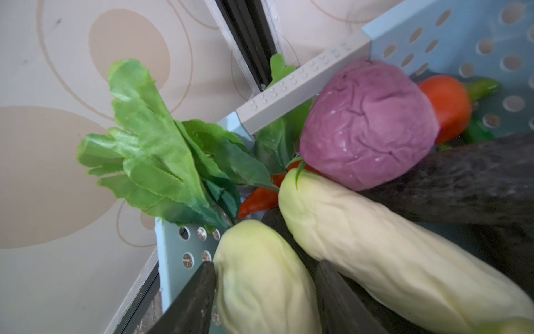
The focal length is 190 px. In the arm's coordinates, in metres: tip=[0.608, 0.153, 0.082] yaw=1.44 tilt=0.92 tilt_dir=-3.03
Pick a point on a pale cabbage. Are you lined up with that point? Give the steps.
Pale cabbage: at (260, 289)
Where the gripper would land, going straight down: (263, 275)
Offset right in the image ≈ 0.005 m
Offset up in the image ≈ -0.003 m
Image right, in the arm's axes = (cos(yaw), sin(yaw)) = (cos(1.44), sin(1.44)) = (0.130, 0.991)
Image up, in the arm's axes = (-sin(yaw), cos(yaw)) = (-0.991, 0.130)
Move = offset right × image right + offset up × image up = 0.005 × (0.130, 0.991) + (-0.003) × (-0.991, 0.130) = (0.004, 0.005) m
Goal = tip + move = (0.608, 0.153) + (0.004, 0.005) = (0.612, 0.158) m
Distance to move = √(0.004² + 0.005²) = 0.006 m
Lined up (within 0.02 m)? 0.006 < 0.02, so yes
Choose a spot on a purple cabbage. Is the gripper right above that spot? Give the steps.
Purple cabbage: at (367, 124)
Where the gripper would land, going straight down: (263, 275)
Offset right in the image ≈ 0.054 m
Offset up in the image ≈ 0.054 m
Image right, in the arm's axes = (cos(yaw), sin(yaw)) = (cos(1.44), sin(1.44)) = (0.130, 0.991)
Image up, in the arm's axes = (-sin(yaw), cos(yaw)) = (-0.991, 0.130)
Move = offset right × image right + offset up × image up = 0.054 × (0.130, 0.991) + 0.054 × (-0.991, 0.130) = (-0.046, 0.061) m
Goal = tip + move = (0.608, 0.153) + (-0.046, 0.061) = (0.562, 0.214) m
Distance to move = √((-0.046)² + 0.061²) = 0.076 m
Lined up (within 0.02 m)? 0.076 ≥ 0.02, so no
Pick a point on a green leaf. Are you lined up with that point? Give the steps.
Green leaf: at (150, 138)
Where the gripper would land, going straight down: (263, 275)
Offset right in the image ≈ -0.037 m
Offset up in the image ≈ 0.054 m
Image right, in the arm's axes = (cos(yaw), sin(yaw)) = (cos(1.44), sin(1.44)) = (0.130, 0.991)
Image up, in the arm's axes = (-sin(yaw), cos(yaw)) = (-0.991, 0.130)
Move = offset right × image right + offset up × image up = -0.037 × (0.130, 0.991) + 0.054 × (-0.991, 0.130) = (-0.058, -0.030) m
Goal = tip + move = (0.608, 0.153) + (-0.058, -0.030) = (0.550, 0.123) m
Distance to move = √((-0.058)² + (-0.030)²) = 0.065 m
Lined up (within 0.02 m)? 0.065 ≥ 0.02, so no
